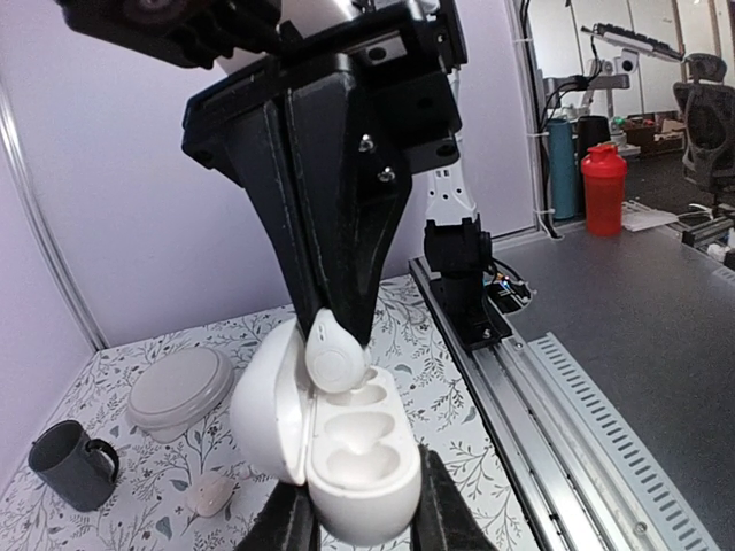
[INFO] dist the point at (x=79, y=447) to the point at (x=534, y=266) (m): 0.716
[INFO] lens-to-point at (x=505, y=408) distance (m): 0.384
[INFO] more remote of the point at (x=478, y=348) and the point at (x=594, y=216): point at (x=594, y=216)
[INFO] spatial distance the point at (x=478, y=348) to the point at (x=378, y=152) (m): 0.410
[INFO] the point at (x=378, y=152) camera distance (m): 0.126
